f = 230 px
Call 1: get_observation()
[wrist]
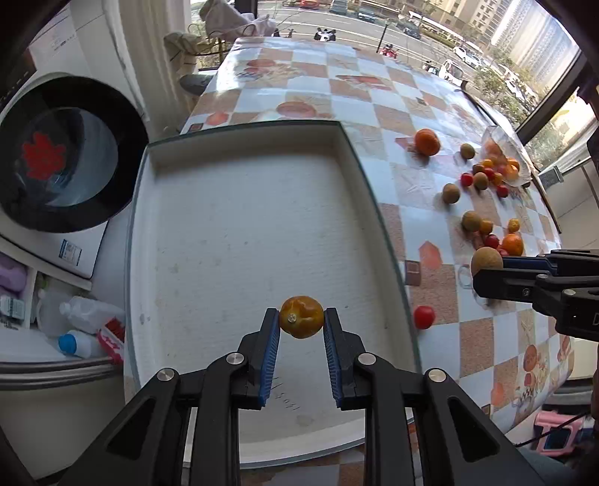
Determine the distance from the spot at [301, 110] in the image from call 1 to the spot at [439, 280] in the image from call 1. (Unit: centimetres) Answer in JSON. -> {"answer_cm": 26.3}
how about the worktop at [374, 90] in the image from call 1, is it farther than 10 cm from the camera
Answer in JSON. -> {"answer": true}
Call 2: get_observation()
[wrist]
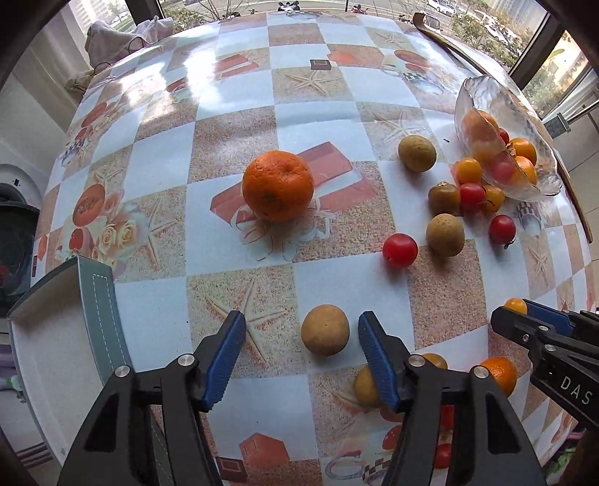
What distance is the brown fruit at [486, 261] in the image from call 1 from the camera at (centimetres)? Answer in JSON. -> {"answer_cm": 11.2}
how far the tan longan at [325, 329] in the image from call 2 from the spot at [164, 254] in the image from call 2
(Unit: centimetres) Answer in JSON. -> {"answer_cm": 10.9}
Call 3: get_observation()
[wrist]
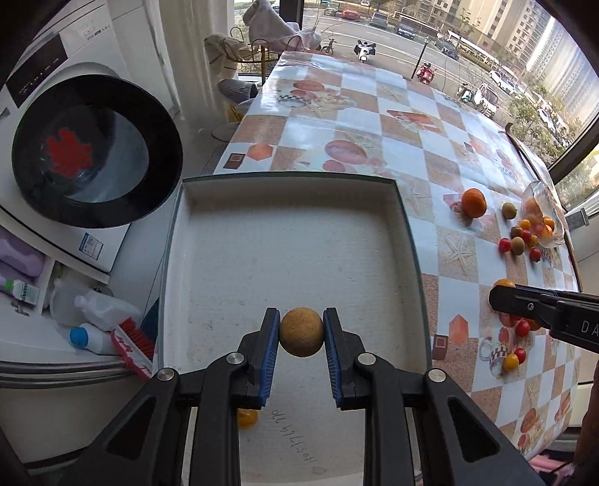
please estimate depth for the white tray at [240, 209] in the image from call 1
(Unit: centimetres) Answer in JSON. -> {"answer_cm": 20.0}
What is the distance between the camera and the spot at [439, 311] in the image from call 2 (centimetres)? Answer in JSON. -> {"answer_cm": 12.3}
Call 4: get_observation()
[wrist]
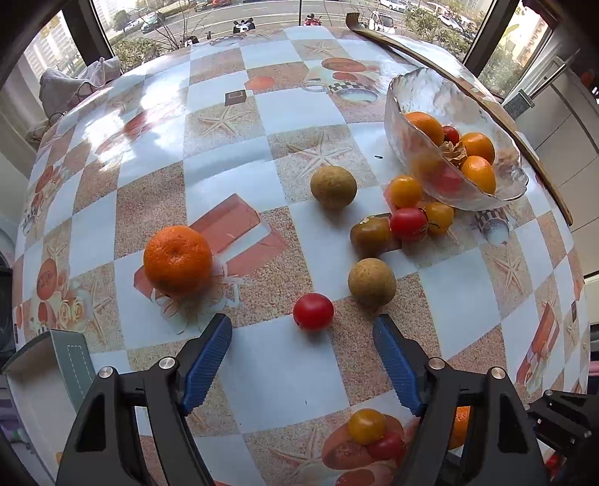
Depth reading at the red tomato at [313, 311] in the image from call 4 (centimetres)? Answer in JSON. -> {"answer_cm": 10.8}
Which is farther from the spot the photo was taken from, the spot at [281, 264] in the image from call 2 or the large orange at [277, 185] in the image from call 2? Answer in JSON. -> {"answer": "spot at [281, 264] in the image from call 2"}
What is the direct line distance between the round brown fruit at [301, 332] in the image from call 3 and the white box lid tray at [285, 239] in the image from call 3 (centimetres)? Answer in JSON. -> {"answer_cm": 11.7}
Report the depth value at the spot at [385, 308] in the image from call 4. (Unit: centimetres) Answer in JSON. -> {"answer_cm": 12.5}
